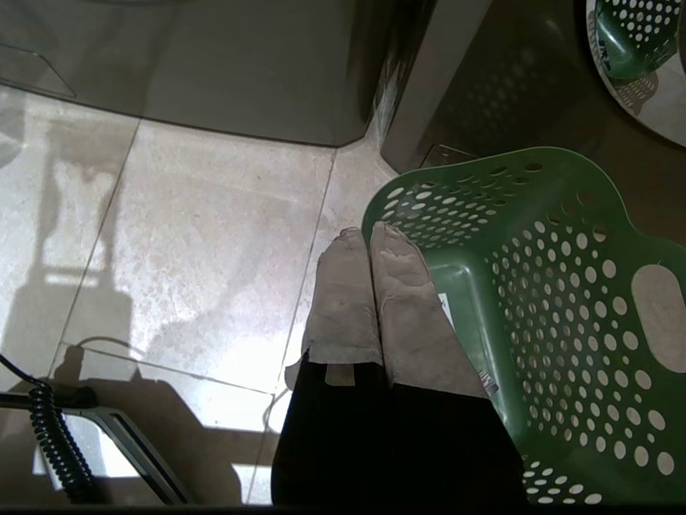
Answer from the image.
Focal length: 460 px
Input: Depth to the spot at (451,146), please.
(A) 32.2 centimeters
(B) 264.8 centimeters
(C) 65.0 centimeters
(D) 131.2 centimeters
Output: C
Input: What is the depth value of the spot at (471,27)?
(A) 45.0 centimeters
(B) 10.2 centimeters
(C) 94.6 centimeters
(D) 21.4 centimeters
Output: A
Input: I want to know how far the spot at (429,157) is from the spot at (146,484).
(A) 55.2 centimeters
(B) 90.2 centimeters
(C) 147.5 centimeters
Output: A
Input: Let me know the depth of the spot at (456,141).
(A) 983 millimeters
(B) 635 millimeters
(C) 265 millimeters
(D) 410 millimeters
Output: B
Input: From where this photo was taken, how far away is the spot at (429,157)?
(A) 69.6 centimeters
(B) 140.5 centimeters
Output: A
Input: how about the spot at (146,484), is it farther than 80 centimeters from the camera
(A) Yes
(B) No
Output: B
